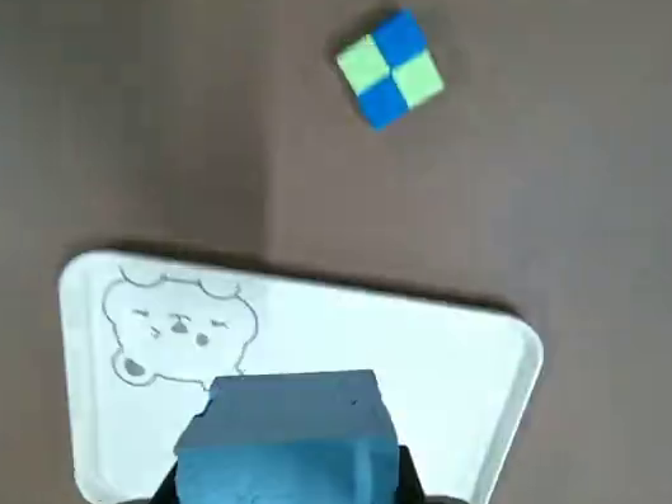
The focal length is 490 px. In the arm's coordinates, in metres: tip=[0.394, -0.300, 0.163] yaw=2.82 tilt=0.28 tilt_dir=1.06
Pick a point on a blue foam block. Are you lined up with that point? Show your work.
Blue foam block: pixel (287, 472)
Where the gripper would land: (299, 462)
Offset right in the picture ≈ 0.001 m
Offset up in the picture ≈ 0.022 m (measured in the arm's xy plane; from this camera angle, the point appears below the landing spot)
Picture right, in the arm's axes = (cos(yaw), sin(yaw)) = (cos(2.82), sin(2.82)) = (-0.949, 0.316)
Picture up, in the arm's axes = (-sin(yaw), cos(yaw)) = (-0.316, -0.949)
Move = offset right * picture right + offset up * picture up = 0.001 * (-0.949, 0.316) + 0.022 * (-0.316, -0.949) = (-0.008, -0.021) m
New position = tip + move = (0.394, -0.300) + (-0.008, -0.021) = (0.386, -0.321) m
Distance to move = sqrt((-0.008)^2 + (-0.021)^2) = 0.022 m
Lined up (within 0.02 m)? 0.022 >= 0.02, so no
